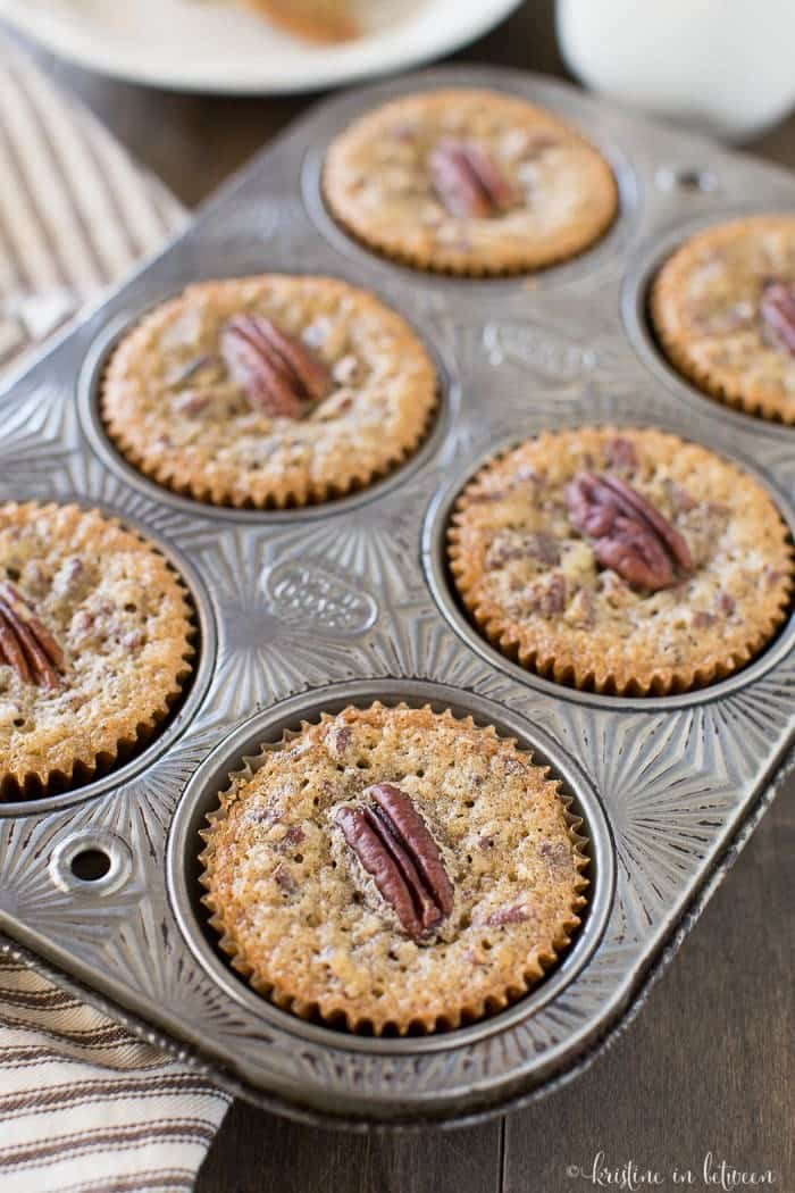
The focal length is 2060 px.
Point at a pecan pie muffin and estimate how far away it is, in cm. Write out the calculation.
Location: (394, 873)
Endpoints: (206, 873), (584, 865)
Span in pixels = sqrt((584 - 206)^2 + (873 - 865)^2) = 378 px
Actual span: about 6.1 cm
Depth = focal length * actual span / span in pixels = 2060 * 6.1 / 378 = 33.2 cm
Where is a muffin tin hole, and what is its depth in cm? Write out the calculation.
Location: (310, 712)
Endpoints: (170, 837), (610, 862)
Span in pixels = sqrt((610 - 170)^2 + (862 - 837)^2) = 441 px
Actual span: about 7.2 cm
Depth = focal length * actual span / span in pixels = 2060 * 7.2 / 441 = 33.6 cm
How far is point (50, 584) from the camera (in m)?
0.365
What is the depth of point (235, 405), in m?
0.400
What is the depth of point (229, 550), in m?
0.373
